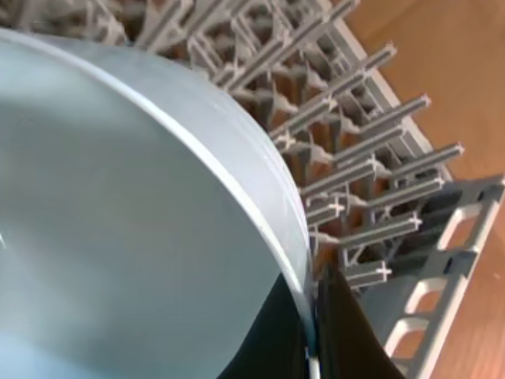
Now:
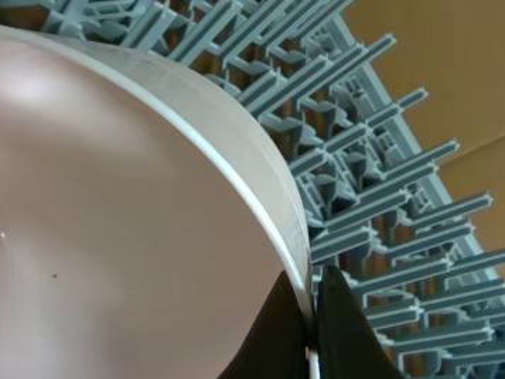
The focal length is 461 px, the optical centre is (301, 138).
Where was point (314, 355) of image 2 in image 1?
on the gripper
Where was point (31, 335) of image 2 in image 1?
out of view
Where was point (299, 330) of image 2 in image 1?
on the gripper
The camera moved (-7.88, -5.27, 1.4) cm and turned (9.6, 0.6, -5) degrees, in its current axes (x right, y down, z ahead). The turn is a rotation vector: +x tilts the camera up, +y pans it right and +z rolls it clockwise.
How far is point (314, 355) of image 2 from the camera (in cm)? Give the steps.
In image 1: it moves with the camera, so can't triangulate
Estimated depth ≈ 6.7 cm
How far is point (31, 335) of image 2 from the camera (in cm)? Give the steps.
In image 1: out of view, so can't triangulate
Estimated depth ≈ 13.5 cm
